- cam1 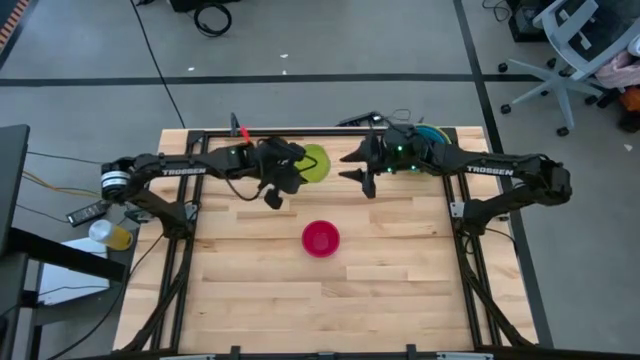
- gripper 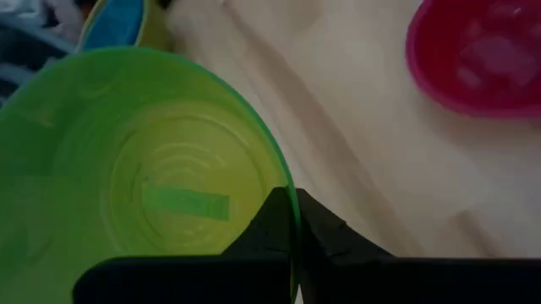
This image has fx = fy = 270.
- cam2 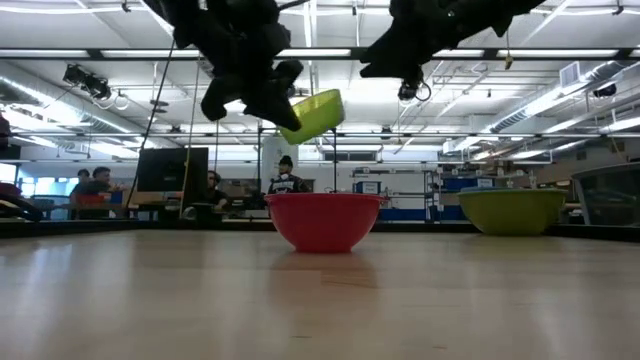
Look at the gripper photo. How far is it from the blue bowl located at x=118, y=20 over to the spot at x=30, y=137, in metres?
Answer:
0.371 m
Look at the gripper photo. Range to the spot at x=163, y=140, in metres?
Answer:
0.146 m
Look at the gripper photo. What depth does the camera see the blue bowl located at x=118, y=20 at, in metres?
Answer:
0.427 m
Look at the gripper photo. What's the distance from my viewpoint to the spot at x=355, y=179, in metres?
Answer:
0.259 m
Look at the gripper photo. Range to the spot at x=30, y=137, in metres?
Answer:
0.139 m
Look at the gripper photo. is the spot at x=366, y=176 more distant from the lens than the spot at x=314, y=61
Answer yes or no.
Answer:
no
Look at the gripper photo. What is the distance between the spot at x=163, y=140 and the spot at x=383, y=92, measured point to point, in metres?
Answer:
0.206 m
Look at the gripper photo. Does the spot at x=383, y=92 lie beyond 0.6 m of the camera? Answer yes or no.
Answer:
no
